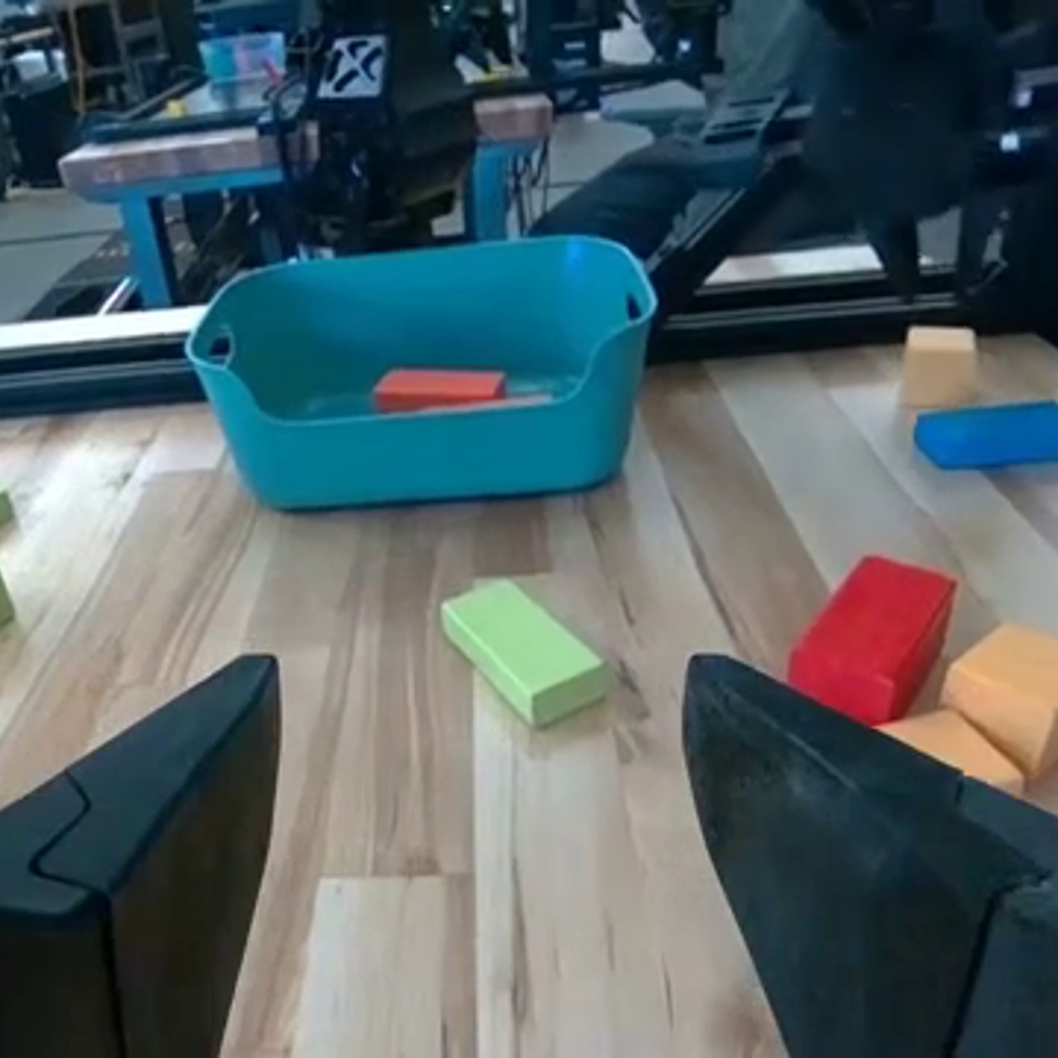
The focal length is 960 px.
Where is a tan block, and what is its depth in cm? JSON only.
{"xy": [1024, 680], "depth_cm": 26.0}
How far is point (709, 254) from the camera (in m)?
0.510
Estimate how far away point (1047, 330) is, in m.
0.517
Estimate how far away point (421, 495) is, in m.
0.427
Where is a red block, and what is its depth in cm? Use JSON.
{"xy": [865, 650], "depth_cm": 27.6}
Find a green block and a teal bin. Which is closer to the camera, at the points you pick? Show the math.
Green block: pixel (533, 659), depth ≈ 31.5 cm
Teal bin: pixel (533, 307), depth ≈ 50.2 cm
Depths: 31.5 < 50.2
Answer: green block
